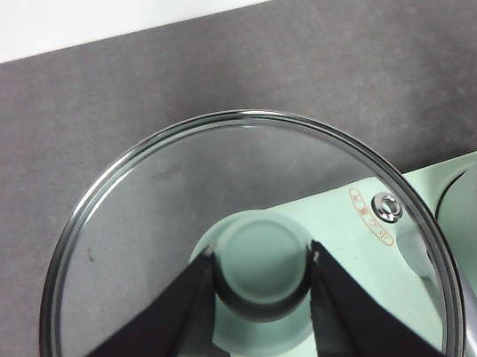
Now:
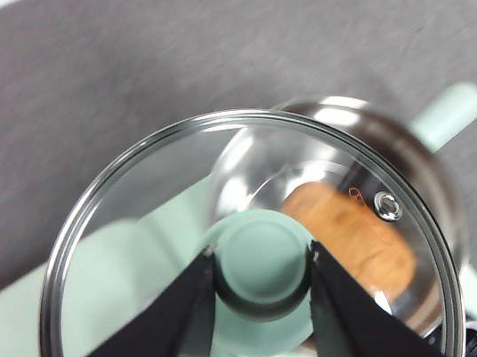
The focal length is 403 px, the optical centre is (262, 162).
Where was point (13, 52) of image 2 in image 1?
[278, 35]
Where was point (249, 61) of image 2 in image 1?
[465, 81]
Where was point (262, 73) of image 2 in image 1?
[476, 93]
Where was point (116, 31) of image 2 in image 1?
[357, 34]
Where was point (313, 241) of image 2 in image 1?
on the gripper
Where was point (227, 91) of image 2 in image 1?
[443, 101]
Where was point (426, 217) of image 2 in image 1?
moved
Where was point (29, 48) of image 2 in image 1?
[290, 34]
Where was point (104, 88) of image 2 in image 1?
[343, 77]
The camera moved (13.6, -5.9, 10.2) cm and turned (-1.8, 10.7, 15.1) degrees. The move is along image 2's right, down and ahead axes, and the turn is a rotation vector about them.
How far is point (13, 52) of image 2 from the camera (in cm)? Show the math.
Match in image 1: (278, 35)
Lens distortion: small
Without the rotation = (278, 35) rotated by (1.8, -10.7, -15.1) degrees = (166, 29)
Disparity in x = 166 - 13 = 153 px
Pixels from centre = 166 - 262 = -96 px
Depth = (focal length * move right - pixels from centre * move ahead) / disparity = (403 * 13.6 - (-96) * 10.2) / 153 = (5480.8 - (-979.2)) / 153 = 6460 / 153 = 42.2 cm
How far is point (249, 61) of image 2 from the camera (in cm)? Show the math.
Match in image 1: (465, 81)
Lens distortion: small
Without the rotation = (465, 81) rotated by (1.8, -10.7, -15.1) degrees = (353, 36)
Disparity in x = 353 - 249 = 104 px
Pixels from centre = 353 - 262 = 91 px
Depth = (focal length * move right - pixels from centre * move ahead) / disparity = (403 * 13.6 - 91 * 10.2) / 104 = (5480.8 - 928.2) / 104 = 4552.6 / 104 = 43.8 cm
